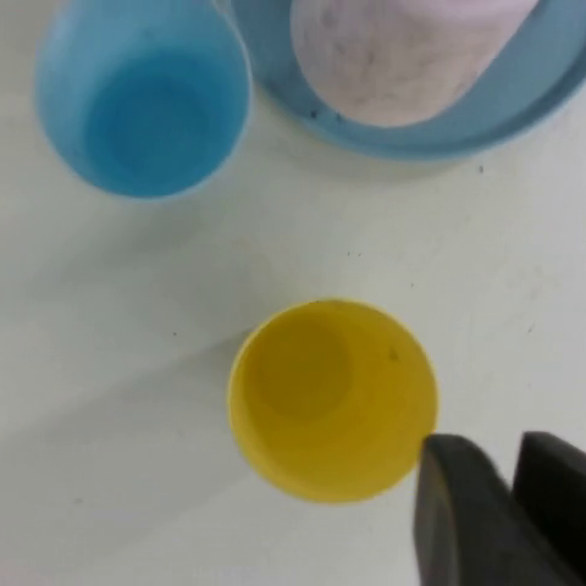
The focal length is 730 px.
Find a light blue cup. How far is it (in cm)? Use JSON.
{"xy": [144, 82], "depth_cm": 35.9}
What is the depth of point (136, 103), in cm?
36.6
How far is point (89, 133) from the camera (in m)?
0.352
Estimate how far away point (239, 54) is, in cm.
29.2
